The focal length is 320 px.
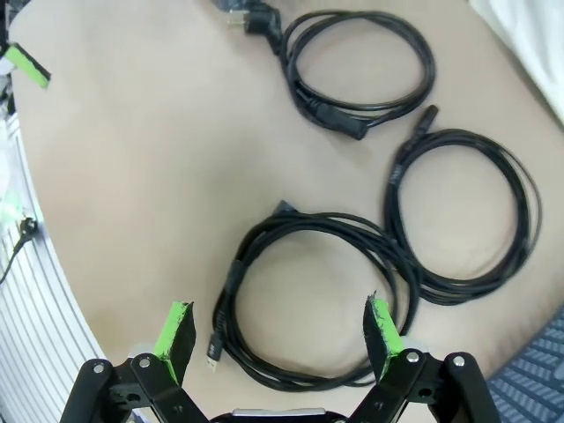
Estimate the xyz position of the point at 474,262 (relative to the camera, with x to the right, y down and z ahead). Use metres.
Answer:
(0.186, 0.042, 0.267)

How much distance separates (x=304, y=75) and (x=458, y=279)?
9.75 inches

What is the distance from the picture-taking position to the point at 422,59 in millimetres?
291

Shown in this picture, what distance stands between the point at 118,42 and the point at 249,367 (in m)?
0.396

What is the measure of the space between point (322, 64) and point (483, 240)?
238mm

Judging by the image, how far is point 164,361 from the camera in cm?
9.6

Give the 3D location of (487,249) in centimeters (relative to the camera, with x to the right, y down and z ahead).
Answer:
(20.3, 3.1, 26.7)

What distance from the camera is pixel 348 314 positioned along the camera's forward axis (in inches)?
10.67

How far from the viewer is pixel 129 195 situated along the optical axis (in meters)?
0.296

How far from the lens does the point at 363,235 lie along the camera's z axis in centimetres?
25.1

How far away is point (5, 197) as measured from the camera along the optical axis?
44.7 centimetres

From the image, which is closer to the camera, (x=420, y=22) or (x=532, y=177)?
(x=532, y=177)

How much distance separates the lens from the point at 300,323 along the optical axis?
0.273m

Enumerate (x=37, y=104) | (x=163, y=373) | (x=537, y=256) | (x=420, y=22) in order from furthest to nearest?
(x=37, y=104), (x=420, y=22), (x=537, y=256), (x=163, y=373)

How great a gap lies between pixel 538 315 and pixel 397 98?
0.924 ft

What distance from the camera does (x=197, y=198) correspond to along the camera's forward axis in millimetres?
291

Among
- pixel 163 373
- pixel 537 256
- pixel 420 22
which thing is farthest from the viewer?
pixel 420 22

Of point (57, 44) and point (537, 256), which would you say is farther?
point (57, 44)

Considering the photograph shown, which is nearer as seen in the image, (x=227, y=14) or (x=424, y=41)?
(x=424, y=41)

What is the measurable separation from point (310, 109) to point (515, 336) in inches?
12.39

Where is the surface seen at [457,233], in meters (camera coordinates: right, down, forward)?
(0.168, 0.014, 0.271)

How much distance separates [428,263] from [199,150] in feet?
0.790

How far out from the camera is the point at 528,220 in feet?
0.834
